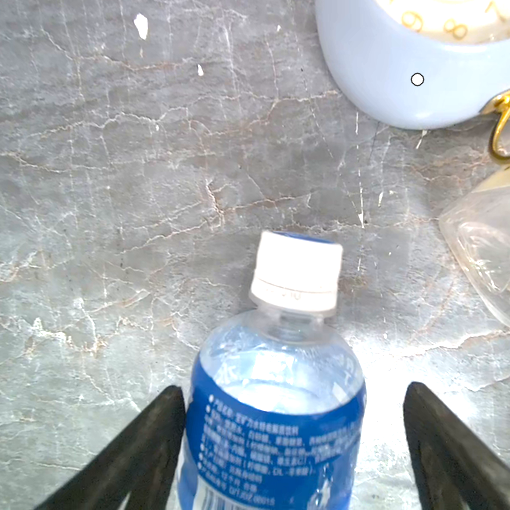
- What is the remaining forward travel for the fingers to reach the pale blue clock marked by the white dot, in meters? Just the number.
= 0.040
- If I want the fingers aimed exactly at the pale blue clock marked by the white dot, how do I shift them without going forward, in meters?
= right: 0.040, up: 0.090
